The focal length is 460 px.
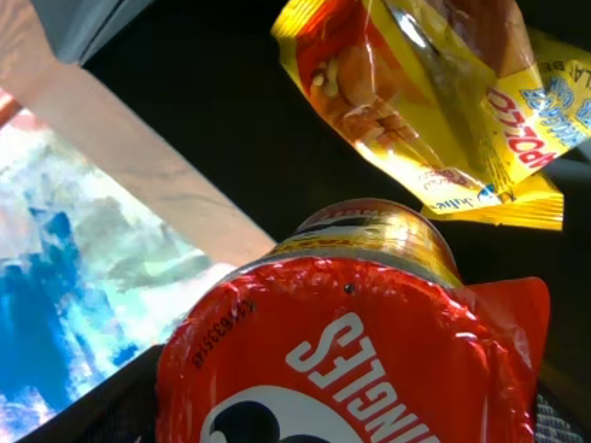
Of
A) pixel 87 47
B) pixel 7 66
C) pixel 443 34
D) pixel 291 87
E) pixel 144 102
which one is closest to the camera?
pixel 443 34

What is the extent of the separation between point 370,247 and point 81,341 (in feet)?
3.867

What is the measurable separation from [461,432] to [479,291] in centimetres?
2.3

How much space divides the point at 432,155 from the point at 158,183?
52.6 cm

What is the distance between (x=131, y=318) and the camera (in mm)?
1174

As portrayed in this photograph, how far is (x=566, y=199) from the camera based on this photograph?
0.597ft

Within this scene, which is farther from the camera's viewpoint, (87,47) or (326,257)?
(87,47)

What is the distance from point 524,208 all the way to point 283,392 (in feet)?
0.413

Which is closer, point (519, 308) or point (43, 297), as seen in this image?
point (519, 308)

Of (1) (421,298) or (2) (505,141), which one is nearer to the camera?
(1) (421,298)

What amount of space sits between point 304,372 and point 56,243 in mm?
1102

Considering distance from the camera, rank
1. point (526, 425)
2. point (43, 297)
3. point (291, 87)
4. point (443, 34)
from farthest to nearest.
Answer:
point (43, 297)
point (291, 87)
point (443, 34)
point (526, 425)

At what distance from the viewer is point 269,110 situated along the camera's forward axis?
0.184m

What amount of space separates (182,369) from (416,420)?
0.133 feet

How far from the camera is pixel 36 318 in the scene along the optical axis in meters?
1.043

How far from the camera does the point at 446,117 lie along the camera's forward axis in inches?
5.76

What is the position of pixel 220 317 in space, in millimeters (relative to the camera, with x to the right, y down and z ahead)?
(-12, 16, 80)

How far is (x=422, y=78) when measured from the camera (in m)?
0.141

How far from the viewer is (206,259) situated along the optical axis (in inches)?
49.45

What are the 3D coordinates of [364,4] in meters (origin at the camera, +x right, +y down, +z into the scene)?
(0.020, -0.064, 0.132)

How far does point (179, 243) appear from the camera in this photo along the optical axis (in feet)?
3.965

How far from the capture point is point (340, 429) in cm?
7.8

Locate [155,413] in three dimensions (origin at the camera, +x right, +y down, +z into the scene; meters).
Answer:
(-0.025, 0.035, 0.086)
